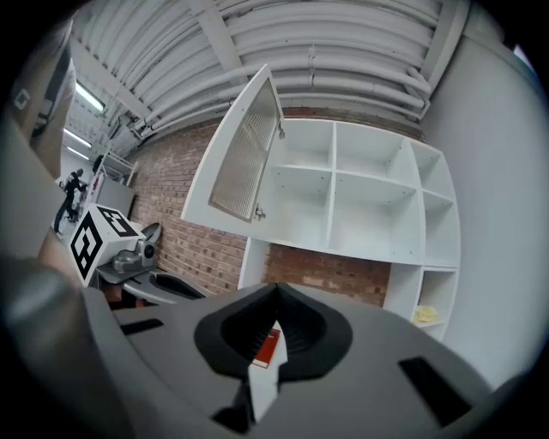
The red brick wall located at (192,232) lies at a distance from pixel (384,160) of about 148.5 cm.
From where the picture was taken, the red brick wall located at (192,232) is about 93.8 cm away.
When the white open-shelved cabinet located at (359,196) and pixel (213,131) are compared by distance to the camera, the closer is the white open-shelved cabinet located at (359,196).
